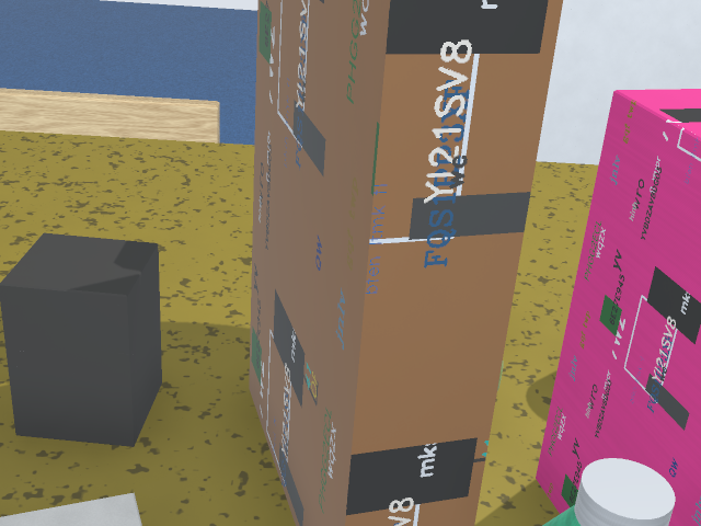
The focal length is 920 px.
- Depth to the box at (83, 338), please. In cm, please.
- about 45.8 centimeters
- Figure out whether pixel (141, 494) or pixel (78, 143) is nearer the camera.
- pixel (141, 494)
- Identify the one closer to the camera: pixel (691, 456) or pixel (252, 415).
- pixel (691, 456)
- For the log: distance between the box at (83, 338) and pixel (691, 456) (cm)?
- about 28.5 centimeters
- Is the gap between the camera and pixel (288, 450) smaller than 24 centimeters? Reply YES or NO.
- NO
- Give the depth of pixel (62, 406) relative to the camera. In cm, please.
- about 47.7 centimeters
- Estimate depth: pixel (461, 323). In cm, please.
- about 32.7 centimeters
